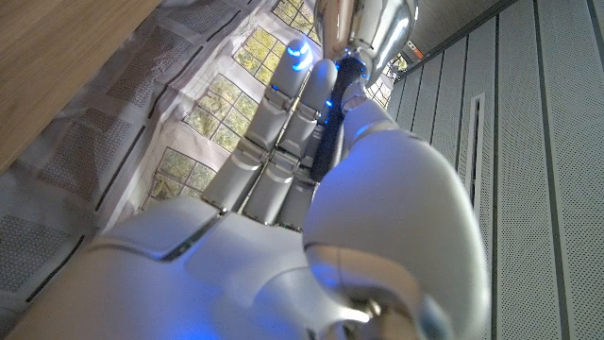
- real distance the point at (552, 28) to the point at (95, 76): 7.4 feet.
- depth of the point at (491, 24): 5.7 feet.
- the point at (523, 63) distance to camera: 4.4 feet.
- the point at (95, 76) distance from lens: 1.6 feet.
